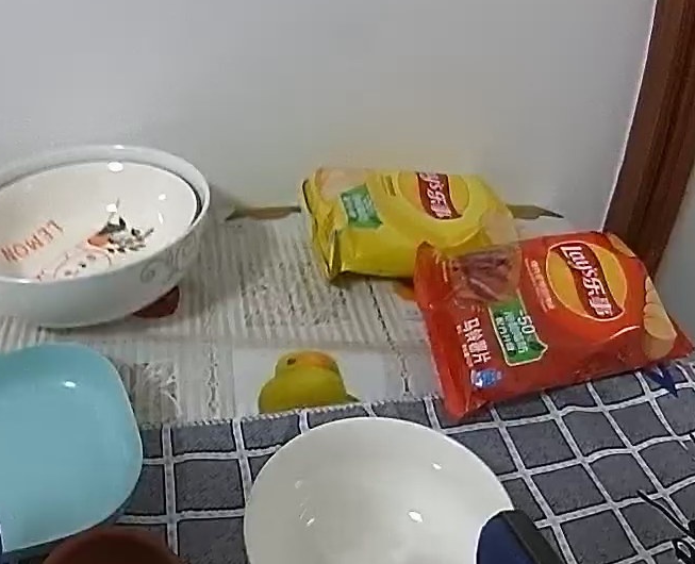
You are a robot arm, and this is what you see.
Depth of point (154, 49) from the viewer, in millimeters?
Approximately 493 millimeters.

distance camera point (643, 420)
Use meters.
Close to 0.416 meters.

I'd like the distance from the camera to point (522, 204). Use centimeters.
That's 66.3 centimeters.

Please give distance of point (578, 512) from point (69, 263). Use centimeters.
Best guess: 39.6 centimeters.

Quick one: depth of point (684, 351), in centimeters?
The depth is 43.9 centimeters.

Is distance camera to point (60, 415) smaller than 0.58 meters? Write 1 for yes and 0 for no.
1

